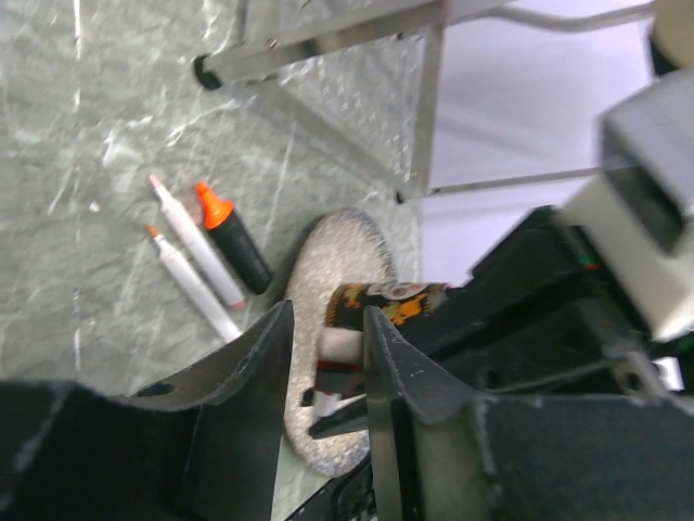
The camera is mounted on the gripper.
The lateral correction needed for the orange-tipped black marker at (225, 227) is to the left.
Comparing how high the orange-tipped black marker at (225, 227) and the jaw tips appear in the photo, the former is higher.
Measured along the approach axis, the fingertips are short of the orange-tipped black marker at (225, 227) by 12.3cm.
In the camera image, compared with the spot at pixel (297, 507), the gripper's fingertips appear higher.
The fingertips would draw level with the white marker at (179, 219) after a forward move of 10.7cm.
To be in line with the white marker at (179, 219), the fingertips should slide 10.0cm to the left.
